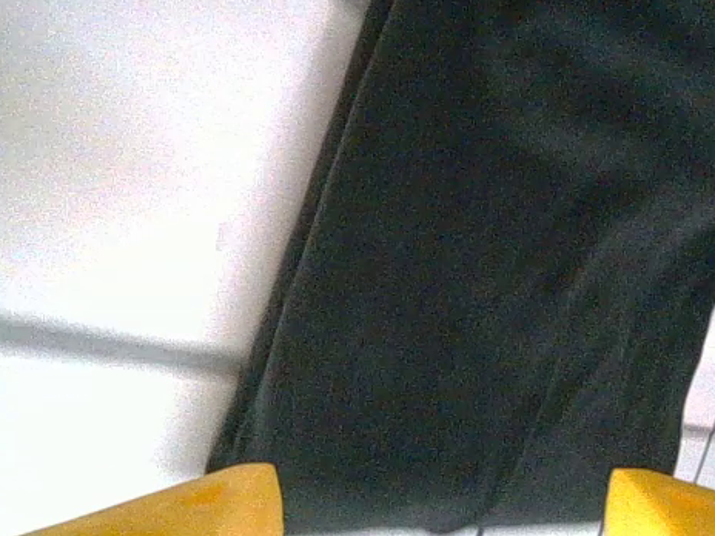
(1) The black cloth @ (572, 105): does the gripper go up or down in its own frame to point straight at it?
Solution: The gripper should go up.
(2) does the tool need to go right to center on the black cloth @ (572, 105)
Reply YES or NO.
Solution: YES.
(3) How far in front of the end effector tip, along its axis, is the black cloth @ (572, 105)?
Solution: It's 135 millimetres.
